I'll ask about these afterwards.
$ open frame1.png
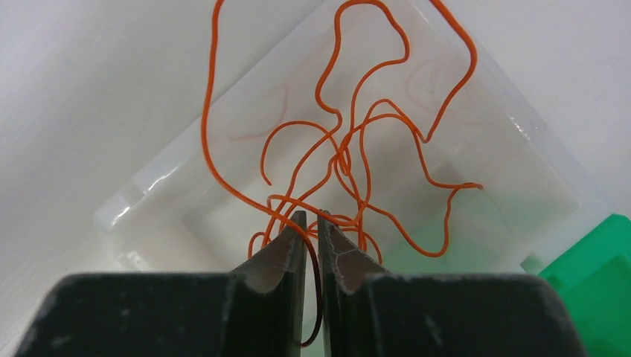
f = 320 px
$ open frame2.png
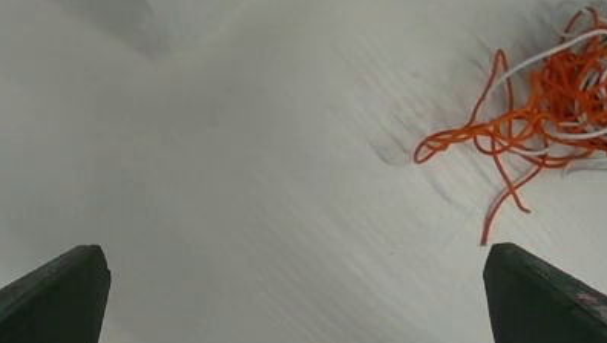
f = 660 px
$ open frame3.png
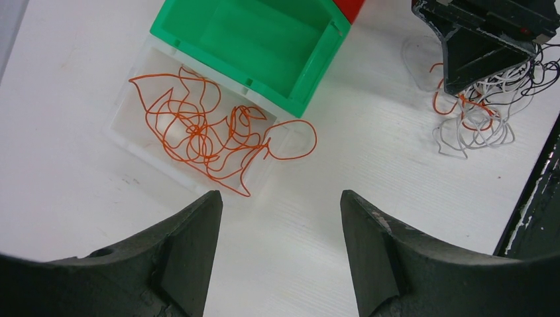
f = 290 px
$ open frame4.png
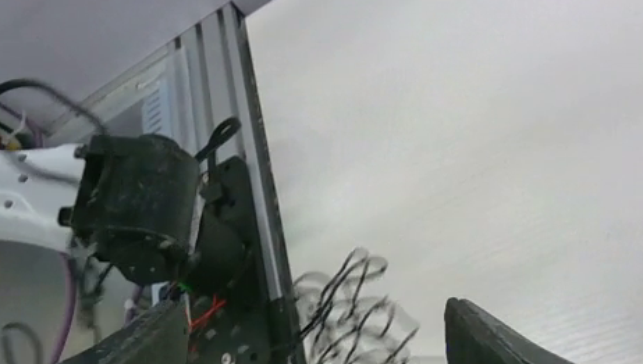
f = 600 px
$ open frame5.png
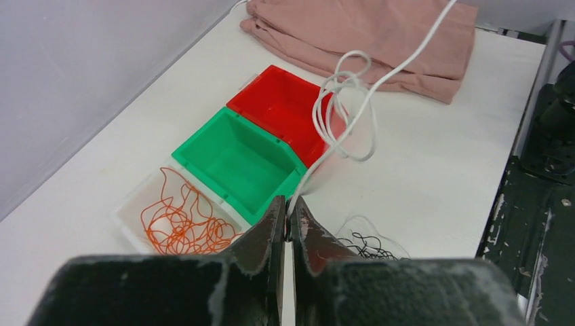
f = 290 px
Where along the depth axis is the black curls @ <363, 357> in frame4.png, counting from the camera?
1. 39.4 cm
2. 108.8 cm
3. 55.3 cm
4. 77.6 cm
1.
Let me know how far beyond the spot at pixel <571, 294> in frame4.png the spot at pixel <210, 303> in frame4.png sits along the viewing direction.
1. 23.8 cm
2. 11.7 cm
2.
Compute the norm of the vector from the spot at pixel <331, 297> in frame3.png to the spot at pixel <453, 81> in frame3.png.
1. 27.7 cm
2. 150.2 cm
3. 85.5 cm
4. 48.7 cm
1.
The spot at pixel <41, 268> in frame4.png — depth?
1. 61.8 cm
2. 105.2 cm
1.
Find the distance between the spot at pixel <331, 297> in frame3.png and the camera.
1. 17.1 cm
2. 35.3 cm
2.
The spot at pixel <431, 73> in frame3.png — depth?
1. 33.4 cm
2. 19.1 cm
1.
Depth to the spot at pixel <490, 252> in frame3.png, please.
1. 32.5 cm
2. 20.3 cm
1.
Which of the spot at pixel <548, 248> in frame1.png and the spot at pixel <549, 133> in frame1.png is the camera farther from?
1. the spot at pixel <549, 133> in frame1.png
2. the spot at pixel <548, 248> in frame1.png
1.
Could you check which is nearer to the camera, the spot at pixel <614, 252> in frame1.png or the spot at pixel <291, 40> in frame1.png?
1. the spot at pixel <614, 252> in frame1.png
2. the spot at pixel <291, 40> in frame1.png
1.
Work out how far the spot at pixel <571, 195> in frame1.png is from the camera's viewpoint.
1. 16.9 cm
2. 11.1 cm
2.
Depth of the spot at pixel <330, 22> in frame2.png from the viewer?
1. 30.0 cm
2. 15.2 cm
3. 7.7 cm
1.
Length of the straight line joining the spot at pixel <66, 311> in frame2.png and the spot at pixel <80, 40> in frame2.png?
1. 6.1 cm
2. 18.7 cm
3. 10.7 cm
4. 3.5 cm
2.
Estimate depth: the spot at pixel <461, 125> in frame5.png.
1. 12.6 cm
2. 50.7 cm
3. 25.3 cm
2.
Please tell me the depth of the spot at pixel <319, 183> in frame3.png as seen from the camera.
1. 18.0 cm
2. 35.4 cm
2.
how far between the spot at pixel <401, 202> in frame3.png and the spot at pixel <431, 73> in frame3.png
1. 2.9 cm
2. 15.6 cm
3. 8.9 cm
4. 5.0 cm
2.
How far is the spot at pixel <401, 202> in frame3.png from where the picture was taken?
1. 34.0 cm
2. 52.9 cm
1.
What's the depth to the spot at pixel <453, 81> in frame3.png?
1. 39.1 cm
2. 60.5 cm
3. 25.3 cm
3.
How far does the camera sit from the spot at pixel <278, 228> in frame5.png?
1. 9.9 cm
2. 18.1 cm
1.
